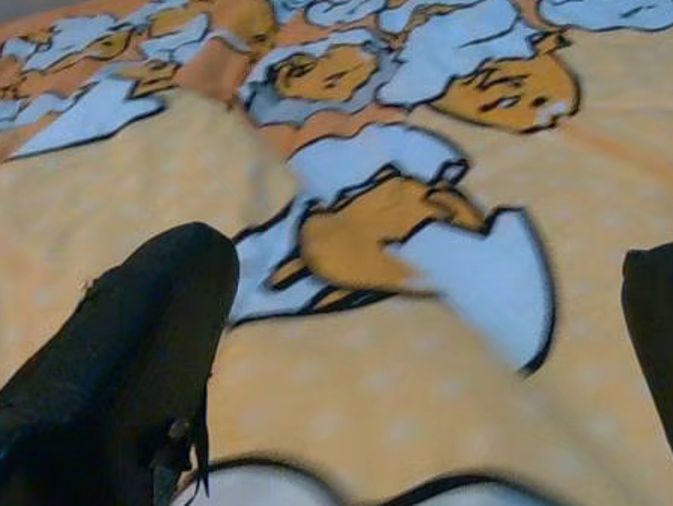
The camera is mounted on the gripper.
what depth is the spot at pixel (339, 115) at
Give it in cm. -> 50.2 centimeters
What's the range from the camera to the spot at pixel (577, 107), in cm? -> 41.5 centimeters
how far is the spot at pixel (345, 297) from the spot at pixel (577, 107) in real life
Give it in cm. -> 23.7 centimeters
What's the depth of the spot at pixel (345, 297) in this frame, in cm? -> 29.8 centimeters
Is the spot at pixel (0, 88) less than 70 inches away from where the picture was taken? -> yes
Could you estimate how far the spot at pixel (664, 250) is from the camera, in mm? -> 89 millimeters
